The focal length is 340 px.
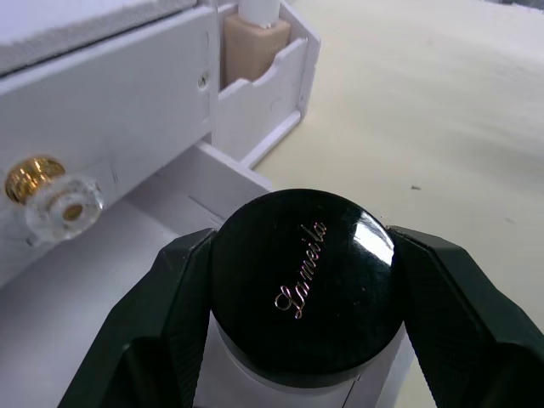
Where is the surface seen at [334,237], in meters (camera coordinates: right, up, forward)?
(0.017, -0.010, 0.086)

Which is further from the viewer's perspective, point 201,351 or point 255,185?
point 255,185

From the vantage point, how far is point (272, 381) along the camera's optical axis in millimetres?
75

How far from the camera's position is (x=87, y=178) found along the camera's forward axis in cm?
10.0

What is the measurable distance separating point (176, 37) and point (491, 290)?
11.1cm

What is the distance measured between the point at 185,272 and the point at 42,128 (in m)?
0.052

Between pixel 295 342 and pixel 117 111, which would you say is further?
pixel 117 111

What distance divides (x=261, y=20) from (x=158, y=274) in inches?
7.07

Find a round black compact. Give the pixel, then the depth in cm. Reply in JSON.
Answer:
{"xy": [304, 280], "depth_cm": 7.9}

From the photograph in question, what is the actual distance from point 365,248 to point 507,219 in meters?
0.176

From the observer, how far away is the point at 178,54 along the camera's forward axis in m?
0.112

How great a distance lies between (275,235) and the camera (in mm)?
87

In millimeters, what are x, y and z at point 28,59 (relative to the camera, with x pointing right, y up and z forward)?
(-55, 32, 76)

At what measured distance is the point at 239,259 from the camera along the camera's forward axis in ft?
0.273

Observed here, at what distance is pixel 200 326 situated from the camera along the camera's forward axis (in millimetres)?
76

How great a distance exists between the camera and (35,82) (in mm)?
77

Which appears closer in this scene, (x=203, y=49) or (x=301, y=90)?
(x=203, y=49)

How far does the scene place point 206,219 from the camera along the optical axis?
16.7 cm
